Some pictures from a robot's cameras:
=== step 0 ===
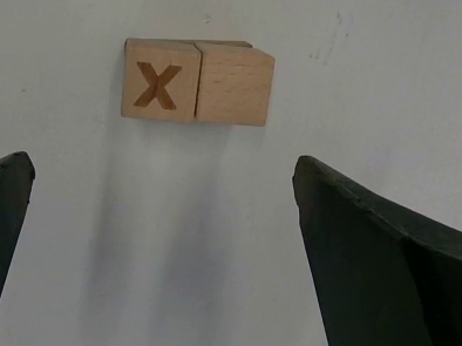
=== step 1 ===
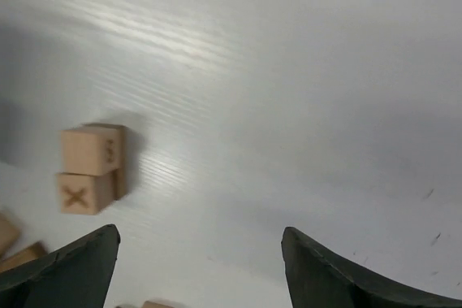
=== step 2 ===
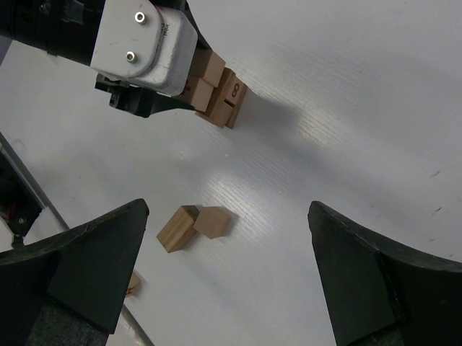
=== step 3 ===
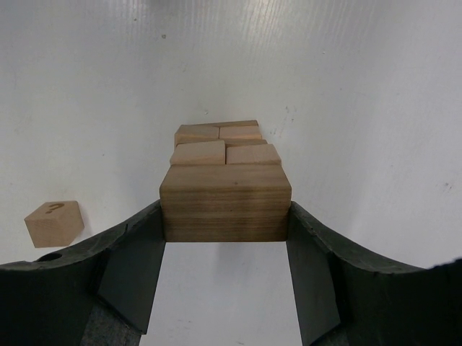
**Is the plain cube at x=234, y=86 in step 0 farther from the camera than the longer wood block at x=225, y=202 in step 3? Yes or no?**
yes

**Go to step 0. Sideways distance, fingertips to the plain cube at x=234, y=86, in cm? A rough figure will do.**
3 right

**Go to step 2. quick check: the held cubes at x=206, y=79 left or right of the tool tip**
left

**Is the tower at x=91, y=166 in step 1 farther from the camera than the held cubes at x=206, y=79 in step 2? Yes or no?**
no

